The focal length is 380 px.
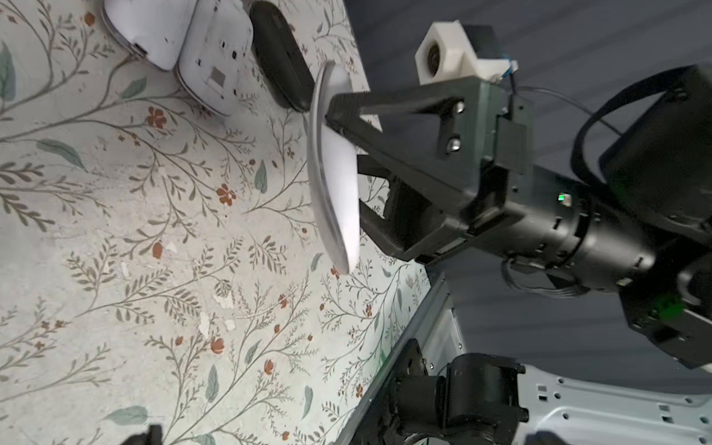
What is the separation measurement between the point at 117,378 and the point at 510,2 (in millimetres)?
653

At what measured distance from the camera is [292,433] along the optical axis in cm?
32.4

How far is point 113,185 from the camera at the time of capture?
9.36 inches

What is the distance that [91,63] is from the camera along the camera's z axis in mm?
242

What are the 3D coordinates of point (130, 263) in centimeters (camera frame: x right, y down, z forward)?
(-14.5, 2.5, 23.6)

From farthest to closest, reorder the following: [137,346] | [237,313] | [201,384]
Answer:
[237,313], [201,384], [137,346]

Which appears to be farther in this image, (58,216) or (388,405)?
(388,405)

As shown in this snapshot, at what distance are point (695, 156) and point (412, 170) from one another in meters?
0.126

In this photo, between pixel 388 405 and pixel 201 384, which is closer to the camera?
pixel 201 384

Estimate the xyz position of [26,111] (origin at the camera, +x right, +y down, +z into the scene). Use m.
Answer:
(-0.184, -0.058, 0.205)

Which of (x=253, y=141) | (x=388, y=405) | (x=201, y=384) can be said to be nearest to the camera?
(x=201, y=384)

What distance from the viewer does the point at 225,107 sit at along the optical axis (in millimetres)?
308

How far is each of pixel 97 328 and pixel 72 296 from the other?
22mm

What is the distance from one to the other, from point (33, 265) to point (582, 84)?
66.0 centimetres

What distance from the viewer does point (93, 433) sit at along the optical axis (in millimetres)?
199

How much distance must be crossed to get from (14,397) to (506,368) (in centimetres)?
40.1

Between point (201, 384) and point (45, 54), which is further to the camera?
point (201, 384)

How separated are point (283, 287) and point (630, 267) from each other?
0.260 metres

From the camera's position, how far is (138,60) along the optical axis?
0.898ft

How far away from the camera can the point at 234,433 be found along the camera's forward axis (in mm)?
274

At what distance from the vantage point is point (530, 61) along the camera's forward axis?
596 millimetres

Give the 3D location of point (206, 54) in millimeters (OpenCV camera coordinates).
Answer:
(-119, -124, 300)

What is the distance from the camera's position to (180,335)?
0.254 metres
